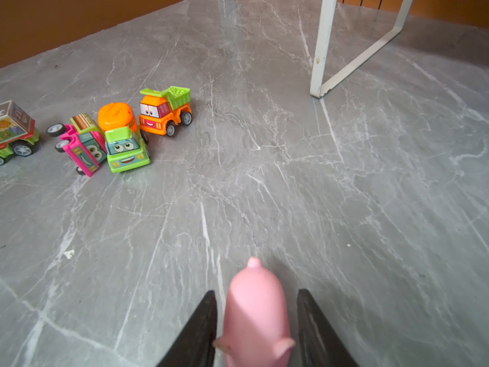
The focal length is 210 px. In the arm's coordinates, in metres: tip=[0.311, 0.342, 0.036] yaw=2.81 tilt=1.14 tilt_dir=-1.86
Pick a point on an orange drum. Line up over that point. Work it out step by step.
Orange drum: pixel (116, 116)
Spot straight below the gripper: (254, 299)
Error right in the picture ≈ -0.110 m
Error up in the picture ≈ 0.124 m
Picture right, in the arm's axes = (cos(yaw), sin(yaw)) = (cos(2.81), sin(2.81)) = (-0.946, 0.326)
Picture up, in the arm's axes = (-sin(yaw), cos(yaw)) = (-0.326, -0.946)
Move = error right · picture right + error up · picture up = -0.110 · (-0.946, 0.326) + 0.124 · (-0.326, -0.946) = (0.064, -0.153) m
Target = tip + move = (0.311, 0.342) + (0.064, -0.153) = (0.375, 0.189) m
Distance to move = √(0.064² + (-0.153)²) = 0.166 m
Lined up to begin with (within 0.02 m)? 0.166 ≥ 0.02, so no
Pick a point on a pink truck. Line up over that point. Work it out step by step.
Pink truck: pixel (82, 147)
Spot straight below the gripper: (254, 299)
Error right in the picture ≈ -0.139 m
Error up in the picture ≈ 0.105 m
Picture right, in the arm's axes = (cos(yaw), sin(yaw)) = (cos(2.81), sin(2.81)) = (-0.946, 0.326)
Picture up, in the arm's axes = (-sin(yaw), cos(yaw)) = (-0.326, -0.946)
Move = error right · picture right + error up · picture up = -0.139 · (-0.946, 0.326) + 0.105 · (-0.326, -0.946) = (0.097, -0.145) m
Target = tip + move = (0.311, 0.342) + (0.097, -0.145) = (0.408, 0.197) m
Distance to move = √(0.097² + (-0.145)²) = 0.174 m
Lined up to begin with (within 0.02 m)? 0.174 ≥ 0.02, so no
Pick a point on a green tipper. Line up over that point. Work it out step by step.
Green tipper: pixel (164, 108)
Spot straight below the gripper: (254, 299)
Error right in the picture ≈ -0.078 m
Error up in the picture ≈ 0.141 m
Picture right, in the arm's axes = (cos(yaw), sin(yaw)) = (cos(2.81), sin(2.81)) = (-0.946, 0.326)
Picture up, in the arm's axes = (-sin(yaw), cos(yaw)) = (-0.326, -0.946)
Move = error right · picture right + error up · picture up = -0.078 · (-0.946, 0.326) + 0.141 · (-0.326, -0.946) = (0.028, -0.159) m
Target = tip + move = (0.311, 0.342) + (0.028, -0.159) = (0.339, 0.183) m
Distance to move = √(0.028² + (-0.159)²) = 0.161 m
Lined up to begin with (within 0.02 m)? 0.161 ≥ 0.02, so no
